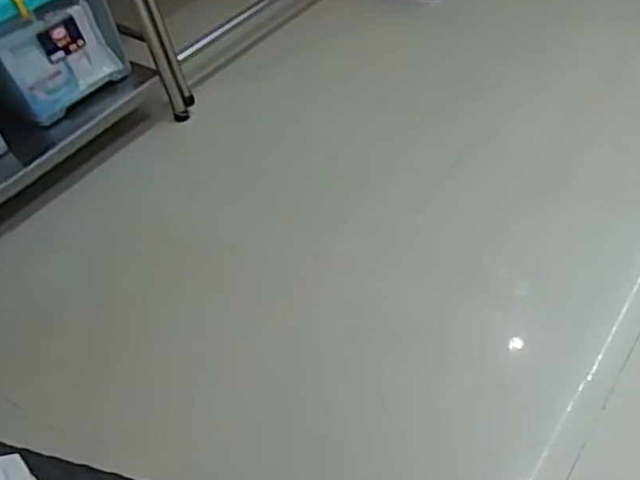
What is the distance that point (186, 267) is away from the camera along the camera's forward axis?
70.80 inches

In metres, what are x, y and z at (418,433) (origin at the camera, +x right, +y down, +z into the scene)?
(0.341, 0.674, 2.061)

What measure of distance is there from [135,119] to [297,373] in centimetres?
79.9

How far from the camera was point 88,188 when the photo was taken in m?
1.71

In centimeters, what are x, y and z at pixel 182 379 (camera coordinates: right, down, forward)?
(-35.0, 37.5, 169.8)

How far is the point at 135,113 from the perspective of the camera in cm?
176.6

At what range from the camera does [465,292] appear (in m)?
2.15

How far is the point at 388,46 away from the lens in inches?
86.81

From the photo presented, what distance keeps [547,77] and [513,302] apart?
0.85m

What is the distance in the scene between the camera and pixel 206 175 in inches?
73.12

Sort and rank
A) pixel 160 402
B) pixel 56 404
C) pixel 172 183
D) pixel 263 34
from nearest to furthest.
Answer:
1. pixel 56 404
2. pixel 160 402
3. pixel 172 183
4. pixel 263 34

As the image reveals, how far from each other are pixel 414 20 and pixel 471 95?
31.0 cm

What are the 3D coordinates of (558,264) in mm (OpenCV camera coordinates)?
(827, 79, 2056)

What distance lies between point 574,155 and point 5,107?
61.27 inches

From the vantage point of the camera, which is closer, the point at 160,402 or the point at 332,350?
the point at 160,402

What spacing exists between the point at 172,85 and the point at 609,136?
1.29 metres

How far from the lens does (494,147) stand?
7.077 feet

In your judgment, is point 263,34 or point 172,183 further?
point 263,34

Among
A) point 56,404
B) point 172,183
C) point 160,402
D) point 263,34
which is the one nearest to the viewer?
point 56,404

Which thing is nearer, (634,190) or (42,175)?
(42,175)

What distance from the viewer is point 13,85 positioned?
1518 millimetres

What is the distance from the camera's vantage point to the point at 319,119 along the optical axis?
2101 mm

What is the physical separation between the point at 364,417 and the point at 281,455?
308mm
